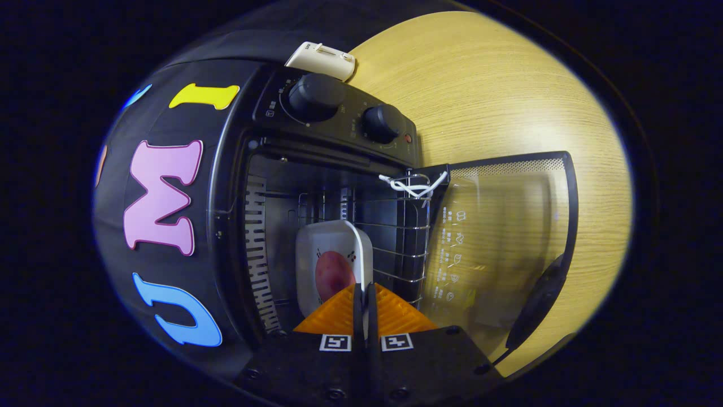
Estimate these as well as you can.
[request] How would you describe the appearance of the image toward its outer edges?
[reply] The image is strongly curved by a wide-angle lens and fades to black around its edges.
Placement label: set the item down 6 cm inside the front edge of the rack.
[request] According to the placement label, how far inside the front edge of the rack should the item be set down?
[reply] The item should be set down 6 cm inside the front edge of the rack.
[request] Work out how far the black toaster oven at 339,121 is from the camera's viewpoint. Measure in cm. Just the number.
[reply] 11.2
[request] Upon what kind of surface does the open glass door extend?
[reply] A light wood-grain surface
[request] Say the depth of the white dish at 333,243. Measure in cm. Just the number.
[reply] 19.0
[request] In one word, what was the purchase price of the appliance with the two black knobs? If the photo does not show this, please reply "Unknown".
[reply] Unknown
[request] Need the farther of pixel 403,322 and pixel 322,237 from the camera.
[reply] pixel 322,237
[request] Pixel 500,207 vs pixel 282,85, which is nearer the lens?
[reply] pixel 282,85
